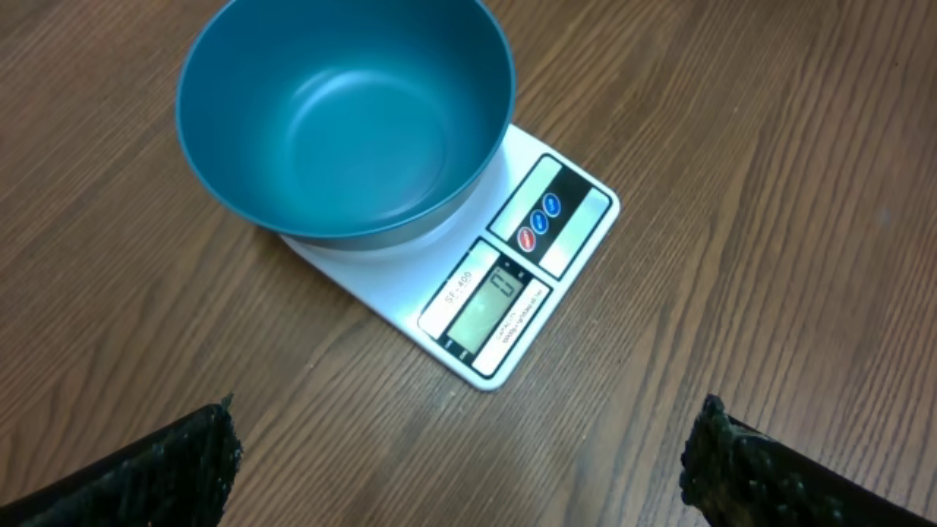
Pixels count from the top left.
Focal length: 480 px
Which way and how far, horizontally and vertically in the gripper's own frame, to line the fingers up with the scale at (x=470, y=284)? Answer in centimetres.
It's 0.1cm to the right and 6.4cm down.
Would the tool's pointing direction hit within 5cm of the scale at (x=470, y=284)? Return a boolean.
False
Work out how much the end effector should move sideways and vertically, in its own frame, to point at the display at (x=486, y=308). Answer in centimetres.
It's 1.0cm to the right and 7.5cm down.
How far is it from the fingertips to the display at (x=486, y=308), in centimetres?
18.8cm away.
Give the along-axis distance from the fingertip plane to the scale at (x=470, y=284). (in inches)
Close to 7.1in.
